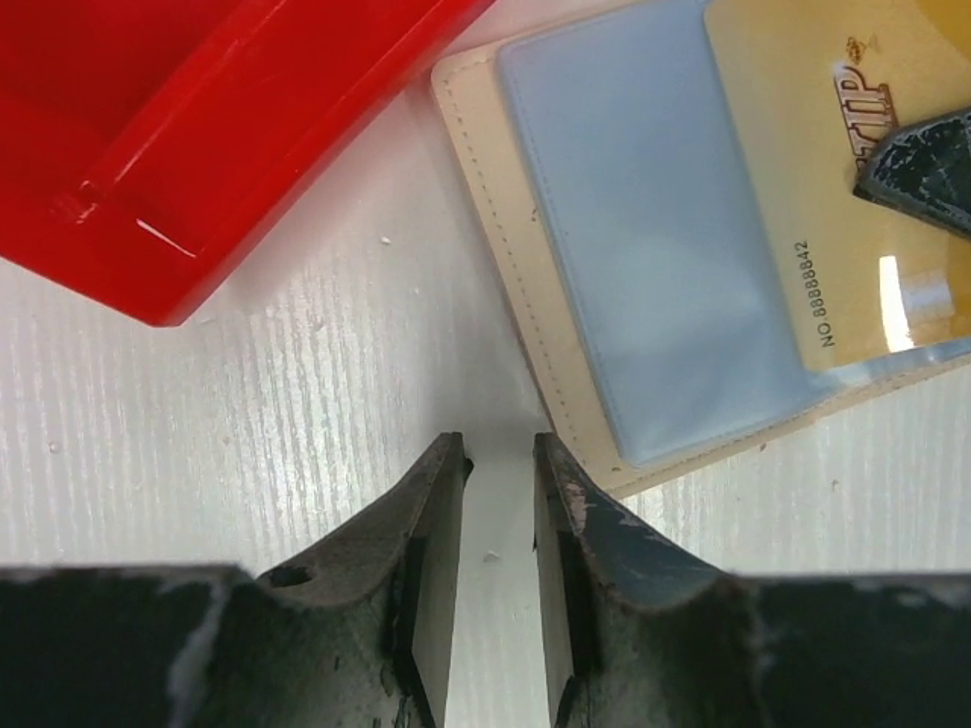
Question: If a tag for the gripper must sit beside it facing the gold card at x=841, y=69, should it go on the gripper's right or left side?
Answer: right

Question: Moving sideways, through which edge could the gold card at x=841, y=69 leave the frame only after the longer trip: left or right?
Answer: left

